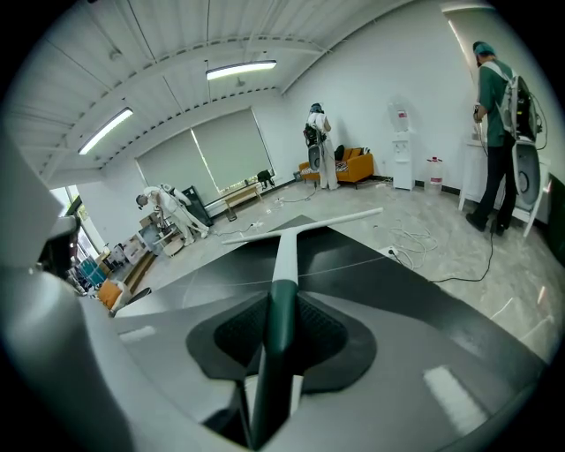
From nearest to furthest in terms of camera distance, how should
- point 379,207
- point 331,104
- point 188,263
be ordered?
point 379,207, point 188,263, point 331,104

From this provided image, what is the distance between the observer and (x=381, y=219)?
1.35m

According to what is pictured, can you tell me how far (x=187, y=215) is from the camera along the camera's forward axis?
2538mm

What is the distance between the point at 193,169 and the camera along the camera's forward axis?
10.709 feet

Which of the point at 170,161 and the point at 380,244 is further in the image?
the point at 170,161

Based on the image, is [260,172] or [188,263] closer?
[188,263]

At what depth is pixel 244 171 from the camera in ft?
12.75

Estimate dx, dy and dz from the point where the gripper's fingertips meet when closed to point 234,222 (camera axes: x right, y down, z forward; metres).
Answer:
(-1.054, -0.118, 2.805)

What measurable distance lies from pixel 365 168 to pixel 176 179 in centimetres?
475.5

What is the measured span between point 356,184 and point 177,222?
3779mm

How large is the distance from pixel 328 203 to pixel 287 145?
2940mm

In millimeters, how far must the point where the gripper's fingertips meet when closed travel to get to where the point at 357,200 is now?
2226

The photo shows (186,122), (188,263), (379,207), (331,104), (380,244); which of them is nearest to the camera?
(380,244)

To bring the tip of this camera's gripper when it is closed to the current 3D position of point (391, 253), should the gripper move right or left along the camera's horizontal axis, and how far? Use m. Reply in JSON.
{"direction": "right", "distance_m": 0.938}

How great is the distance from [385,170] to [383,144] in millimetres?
522

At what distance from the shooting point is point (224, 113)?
2.95 meters

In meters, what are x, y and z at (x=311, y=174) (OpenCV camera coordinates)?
(0.767, -1.310, 3.291)

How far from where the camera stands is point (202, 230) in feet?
8.99

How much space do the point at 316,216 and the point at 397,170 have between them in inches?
62.30

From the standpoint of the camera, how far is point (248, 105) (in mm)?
3097

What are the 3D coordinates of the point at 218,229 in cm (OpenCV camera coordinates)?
(-143.5, 9.5, 287.8)

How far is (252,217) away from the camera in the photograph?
277.4 cm

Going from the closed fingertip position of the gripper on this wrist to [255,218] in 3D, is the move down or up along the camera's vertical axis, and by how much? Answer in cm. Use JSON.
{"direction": "up", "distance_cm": 18.2}

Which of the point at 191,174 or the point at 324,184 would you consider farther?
the point at 191,174

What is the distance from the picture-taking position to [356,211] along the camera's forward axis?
1.68 meters

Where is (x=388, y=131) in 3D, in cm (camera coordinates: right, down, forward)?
(188.3, -164.9, 167.5)

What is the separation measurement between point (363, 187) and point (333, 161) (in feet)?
2.54
